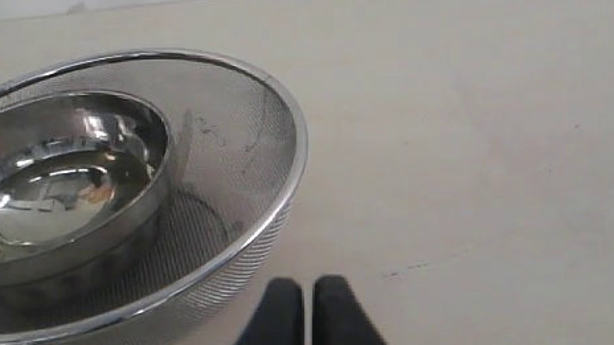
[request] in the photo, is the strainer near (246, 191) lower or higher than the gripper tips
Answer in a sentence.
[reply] The strainer near (246, 191) is higher in the photo.
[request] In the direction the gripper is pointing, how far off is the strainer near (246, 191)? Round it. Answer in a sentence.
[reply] Ignoring sideways offset, the strainer near (246, 191) is ahead of the fingertips along the gripper's pointing direction by 10 in.
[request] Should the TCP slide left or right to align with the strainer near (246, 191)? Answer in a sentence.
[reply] Measured against the claw, the strainer near (246, 191) lies left.
